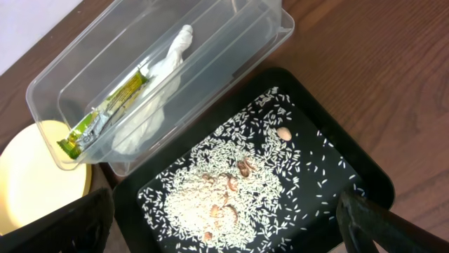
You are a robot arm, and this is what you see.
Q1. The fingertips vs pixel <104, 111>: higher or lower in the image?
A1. The fingertips are lower in the image.

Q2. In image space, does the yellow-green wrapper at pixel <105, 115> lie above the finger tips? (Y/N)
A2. Y.

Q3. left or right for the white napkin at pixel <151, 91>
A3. Left, as far as I can tell.

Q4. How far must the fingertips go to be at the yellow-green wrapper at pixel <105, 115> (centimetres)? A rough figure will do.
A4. My estimate: 21 cm.

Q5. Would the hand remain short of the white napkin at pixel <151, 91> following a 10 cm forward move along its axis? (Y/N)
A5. Y

